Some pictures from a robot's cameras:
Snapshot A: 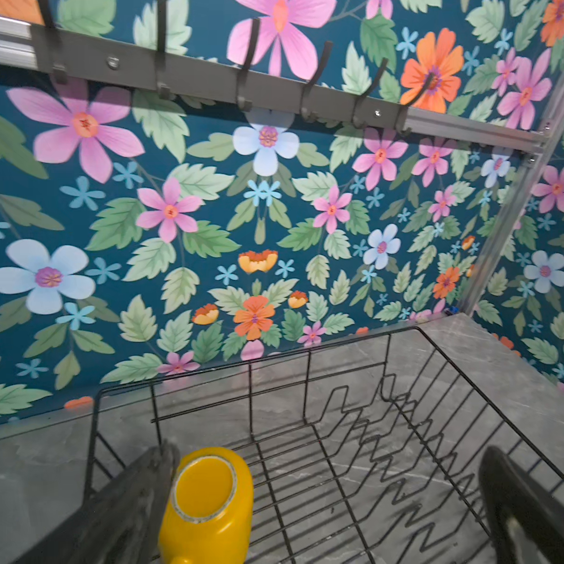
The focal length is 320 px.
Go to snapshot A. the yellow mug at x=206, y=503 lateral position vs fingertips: left 9.4 centimeters
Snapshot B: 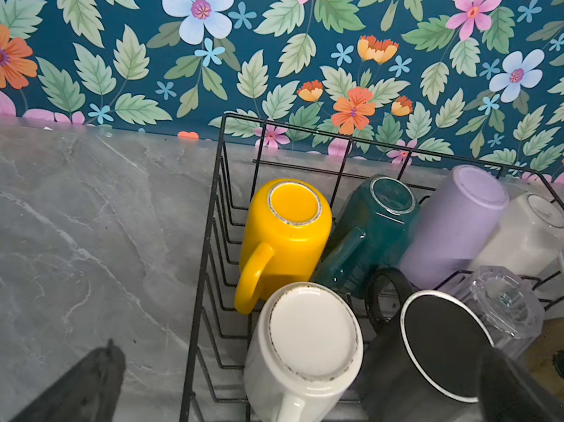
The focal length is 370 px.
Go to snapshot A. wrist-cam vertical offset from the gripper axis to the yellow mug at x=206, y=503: down 17.5 centimeters
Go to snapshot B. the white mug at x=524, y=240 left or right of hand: right
